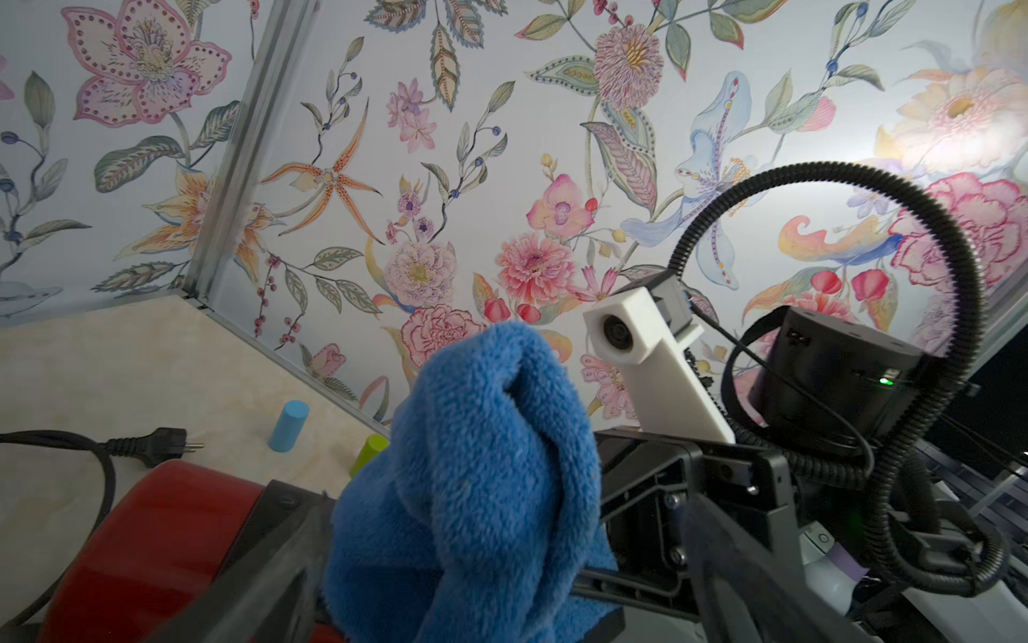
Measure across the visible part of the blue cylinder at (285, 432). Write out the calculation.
True size ~ 6.5 cm
Endpoints: (277, 451), (300, 401)
Size in the image = sqrt((300 - 277)**2 + (451 - 401)**2) = 55 px
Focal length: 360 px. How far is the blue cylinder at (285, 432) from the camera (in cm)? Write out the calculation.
Depth = focal length * true size / size in the image = 360 * 6.5 / 55 = 42.5 cm
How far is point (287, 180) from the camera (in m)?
0.590
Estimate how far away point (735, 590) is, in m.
0.077
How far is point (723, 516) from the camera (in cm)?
8.6
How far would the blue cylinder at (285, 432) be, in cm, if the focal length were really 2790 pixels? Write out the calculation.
Depth = focal length * true size / size in the image = 2790 * 6.5 / 55 = 329.7 cm
